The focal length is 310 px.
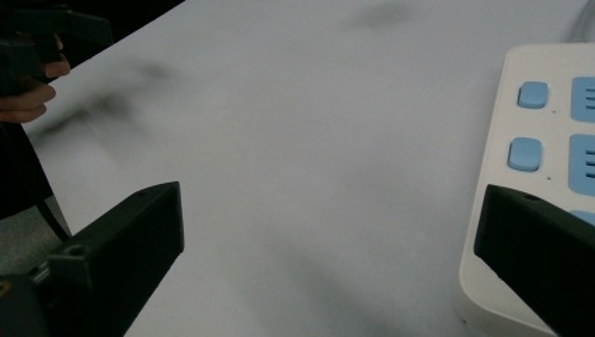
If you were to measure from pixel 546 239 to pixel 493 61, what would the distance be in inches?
7.87

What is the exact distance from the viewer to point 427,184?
6.89 inches

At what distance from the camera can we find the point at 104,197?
0.26 metres

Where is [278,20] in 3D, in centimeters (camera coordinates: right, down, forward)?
(-2.3, -18.3, 37.5)

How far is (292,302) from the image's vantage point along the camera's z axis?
0.16m

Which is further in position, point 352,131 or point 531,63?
point 352,131

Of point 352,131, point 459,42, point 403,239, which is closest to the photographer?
point 403,239

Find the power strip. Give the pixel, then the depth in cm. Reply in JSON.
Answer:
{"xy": [540, 141], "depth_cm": 13.9}

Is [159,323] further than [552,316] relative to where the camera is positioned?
Yes

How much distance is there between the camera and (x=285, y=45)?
329 millimetres

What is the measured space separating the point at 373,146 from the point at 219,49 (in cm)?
26.1

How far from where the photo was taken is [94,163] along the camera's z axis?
0.30 m

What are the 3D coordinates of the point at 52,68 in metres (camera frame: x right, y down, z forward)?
(-0.252, -0.103, 0.312)

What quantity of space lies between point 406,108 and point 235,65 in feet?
0.67

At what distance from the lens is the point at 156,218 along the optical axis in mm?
78

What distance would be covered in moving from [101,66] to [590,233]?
22.60 inches

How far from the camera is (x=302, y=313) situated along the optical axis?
0.499 ft

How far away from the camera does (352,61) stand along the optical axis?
0.27 metres
